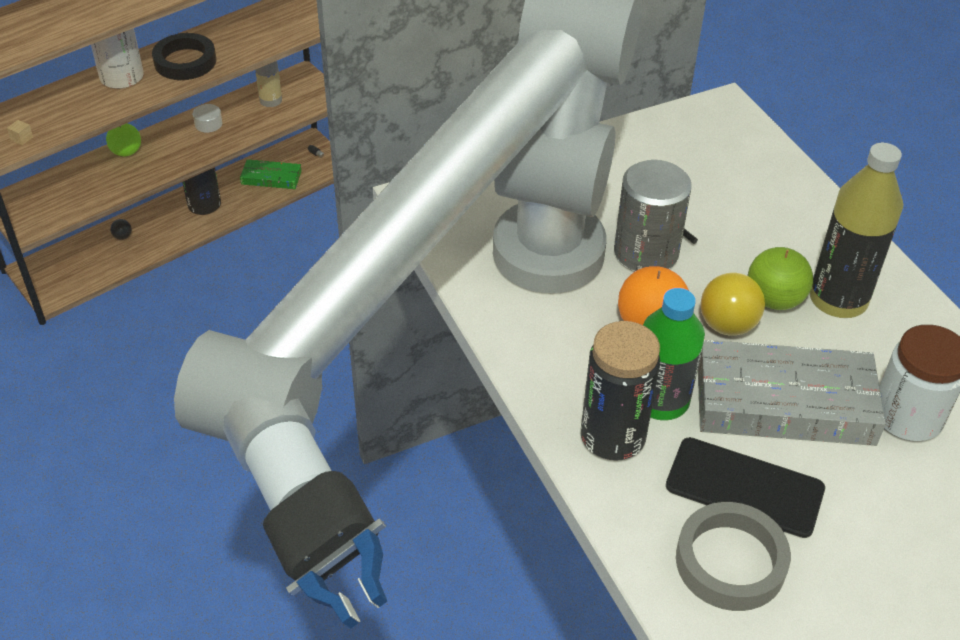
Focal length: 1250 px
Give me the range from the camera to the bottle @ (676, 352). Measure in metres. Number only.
1.18
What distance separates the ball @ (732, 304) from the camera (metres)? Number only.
1.29
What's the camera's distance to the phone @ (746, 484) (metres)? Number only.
1.19
